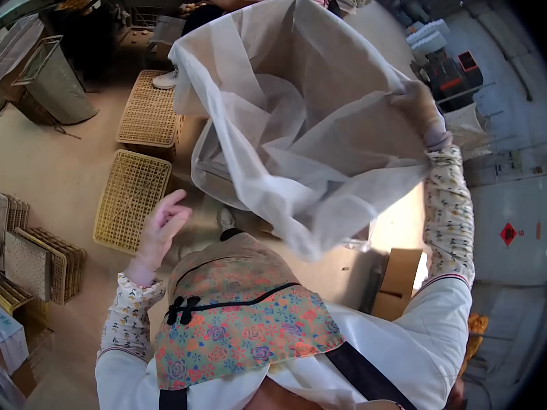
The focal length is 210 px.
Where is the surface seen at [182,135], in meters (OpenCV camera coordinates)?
(-0.592, -0.460, 1.247)

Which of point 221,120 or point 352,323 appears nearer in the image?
point 352,323

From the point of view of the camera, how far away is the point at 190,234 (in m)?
1.254

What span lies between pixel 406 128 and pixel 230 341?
1.360 ft

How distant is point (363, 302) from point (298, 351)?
7.403 feet

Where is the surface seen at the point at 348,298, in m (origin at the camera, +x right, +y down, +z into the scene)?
(0.801, 0.964, 1.947)

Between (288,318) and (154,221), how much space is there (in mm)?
260

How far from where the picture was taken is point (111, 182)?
0.886 meters

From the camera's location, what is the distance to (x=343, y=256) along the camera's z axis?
1.847m

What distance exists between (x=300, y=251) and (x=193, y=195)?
50.28 inches

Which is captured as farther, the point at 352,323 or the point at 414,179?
the point at 414,179

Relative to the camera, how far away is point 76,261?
0.834 metres

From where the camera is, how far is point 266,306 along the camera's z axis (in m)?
0.266

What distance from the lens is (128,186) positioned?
0.941 metres

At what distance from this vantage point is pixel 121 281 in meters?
0.266

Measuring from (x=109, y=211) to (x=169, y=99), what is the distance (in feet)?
2.430

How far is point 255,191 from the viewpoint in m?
0.275

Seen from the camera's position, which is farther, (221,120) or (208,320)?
(221,120)

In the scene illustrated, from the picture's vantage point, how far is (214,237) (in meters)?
1.365

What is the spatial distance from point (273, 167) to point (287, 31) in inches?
14.35

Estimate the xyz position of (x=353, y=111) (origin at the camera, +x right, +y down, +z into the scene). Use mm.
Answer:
(171, -195, 392)
